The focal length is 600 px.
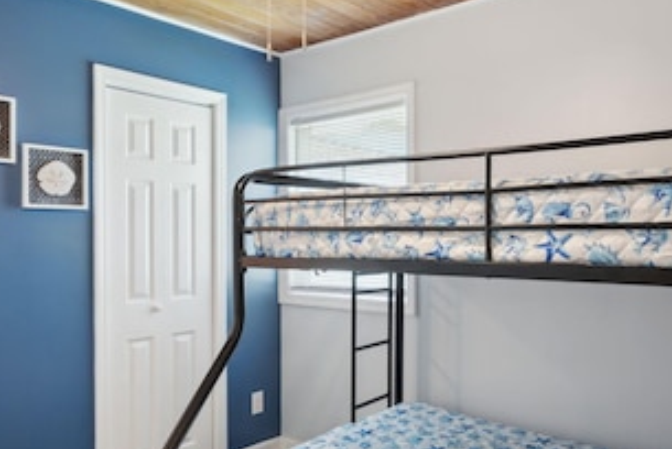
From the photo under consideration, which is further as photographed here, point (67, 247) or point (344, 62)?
point (344, 62)

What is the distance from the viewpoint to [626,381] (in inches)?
94.1

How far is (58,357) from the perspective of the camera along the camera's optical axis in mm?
2783

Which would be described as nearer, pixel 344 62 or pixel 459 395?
pixel 459 395

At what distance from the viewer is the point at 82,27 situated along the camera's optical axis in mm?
2902

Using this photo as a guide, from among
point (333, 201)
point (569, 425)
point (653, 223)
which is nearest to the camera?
point (653, 223)

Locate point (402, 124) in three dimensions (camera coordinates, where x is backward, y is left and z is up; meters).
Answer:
(-3.26, -0.37, 0.54)

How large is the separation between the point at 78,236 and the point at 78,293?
10.6 inches

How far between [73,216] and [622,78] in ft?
8.25

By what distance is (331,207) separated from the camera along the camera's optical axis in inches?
76.1

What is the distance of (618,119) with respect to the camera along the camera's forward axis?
97.2 inches

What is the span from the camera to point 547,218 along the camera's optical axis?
1.46 metres

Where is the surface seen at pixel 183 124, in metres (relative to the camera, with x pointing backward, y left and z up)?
(-3.33, 0.82, 0.54)

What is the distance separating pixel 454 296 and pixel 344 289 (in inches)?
30.2

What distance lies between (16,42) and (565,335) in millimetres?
2709

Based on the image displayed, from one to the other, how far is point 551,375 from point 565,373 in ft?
0.20

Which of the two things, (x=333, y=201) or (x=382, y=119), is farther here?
(x=382, y=119)

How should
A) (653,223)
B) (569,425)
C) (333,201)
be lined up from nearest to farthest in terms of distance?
1. (653,223)
2. (333,201)
3. (569,425)

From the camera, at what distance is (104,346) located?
2931 millimetres

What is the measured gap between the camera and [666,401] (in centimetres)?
229

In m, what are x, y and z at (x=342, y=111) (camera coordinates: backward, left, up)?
(-3.45, -0.05, 0.64)

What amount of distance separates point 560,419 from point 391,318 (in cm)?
93

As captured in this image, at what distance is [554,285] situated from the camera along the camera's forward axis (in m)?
2.61
